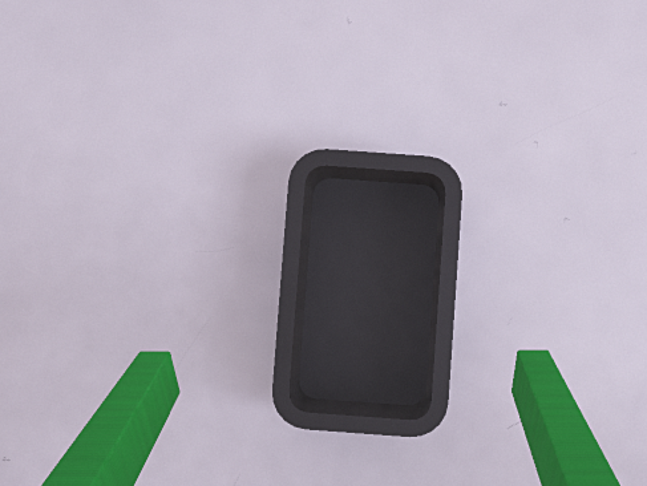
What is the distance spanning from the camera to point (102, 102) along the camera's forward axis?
0.238m

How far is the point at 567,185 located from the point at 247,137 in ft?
0.450

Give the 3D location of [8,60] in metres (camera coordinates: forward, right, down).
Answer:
(0.244, -0.133, -0.077)

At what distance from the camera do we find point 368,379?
0.697 feet

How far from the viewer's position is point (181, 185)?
0.757 ft

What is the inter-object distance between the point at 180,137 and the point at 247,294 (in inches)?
2.87

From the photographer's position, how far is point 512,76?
21.9 centimetres

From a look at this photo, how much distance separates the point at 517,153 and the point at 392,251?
0.068 meters

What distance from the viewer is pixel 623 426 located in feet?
0.662

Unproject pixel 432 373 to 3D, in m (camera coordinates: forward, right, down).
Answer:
(0.190, 0.041, 0.049)

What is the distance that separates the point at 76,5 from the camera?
242 mm

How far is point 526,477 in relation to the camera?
0.205m

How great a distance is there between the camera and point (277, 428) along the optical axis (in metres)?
0.218

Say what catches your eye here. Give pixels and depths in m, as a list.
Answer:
- tray (367,292): 0.215 m
